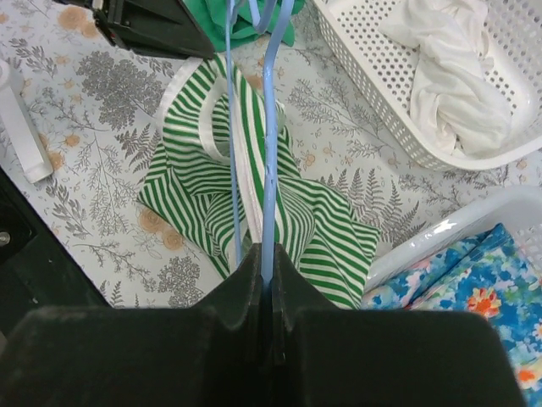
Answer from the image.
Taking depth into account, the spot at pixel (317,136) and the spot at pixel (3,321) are 0.482m apart.
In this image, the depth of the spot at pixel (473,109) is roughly 0.401m.
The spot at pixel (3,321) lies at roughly 0.429m from the camera.
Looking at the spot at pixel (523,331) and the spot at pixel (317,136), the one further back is the spot at pixel (317,136).
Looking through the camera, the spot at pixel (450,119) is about 0.425m away.
